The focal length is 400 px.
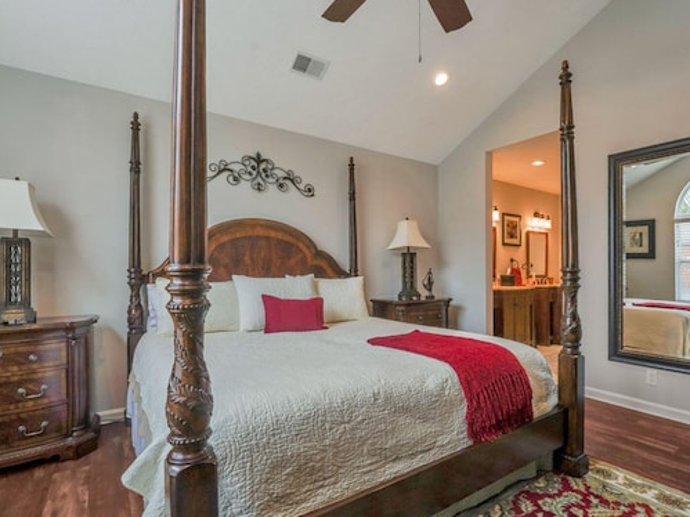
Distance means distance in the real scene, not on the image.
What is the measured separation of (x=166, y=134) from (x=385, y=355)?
2.58 m

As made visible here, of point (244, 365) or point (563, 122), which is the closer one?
point (244, 365)

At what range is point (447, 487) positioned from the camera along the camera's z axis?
5.37ft

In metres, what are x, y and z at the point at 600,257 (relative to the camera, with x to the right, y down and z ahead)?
(2.23, -0.01, 3.37)

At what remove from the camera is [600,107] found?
3.36 meters

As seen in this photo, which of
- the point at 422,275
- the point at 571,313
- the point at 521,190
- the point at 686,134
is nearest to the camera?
the point at 571,313

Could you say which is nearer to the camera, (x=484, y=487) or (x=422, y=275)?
(x=484, y=487)

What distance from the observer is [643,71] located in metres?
3.09

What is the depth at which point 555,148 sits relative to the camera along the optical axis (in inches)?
171

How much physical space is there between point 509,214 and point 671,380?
136 inches

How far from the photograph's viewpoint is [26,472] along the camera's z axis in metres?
2.37

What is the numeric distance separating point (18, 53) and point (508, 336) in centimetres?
539

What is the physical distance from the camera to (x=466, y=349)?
6.55 feet

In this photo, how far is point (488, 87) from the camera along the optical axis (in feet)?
12.9

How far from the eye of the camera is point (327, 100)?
3657mm

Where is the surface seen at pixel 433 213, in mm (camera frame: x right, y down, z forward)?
(1091, -546, 4868)

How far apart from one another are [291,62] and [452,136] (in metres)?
2.06

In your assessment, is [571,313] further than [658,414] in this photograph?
No

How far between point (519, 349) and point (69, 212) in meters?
3.11

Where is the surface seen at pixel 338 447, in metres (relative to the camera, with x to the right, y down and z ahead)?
(-0.02, 0.66, 1.41)

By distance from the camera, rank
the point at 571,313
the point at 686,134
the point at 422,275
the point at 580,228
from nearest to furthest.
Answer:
the point at 571,313 < the point at 686,134 < the point at 580,228 < the point at 422,275

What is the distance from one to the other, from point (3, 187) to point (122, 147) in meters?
0.84

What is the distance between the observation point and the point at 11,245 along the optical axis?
8.49 feet
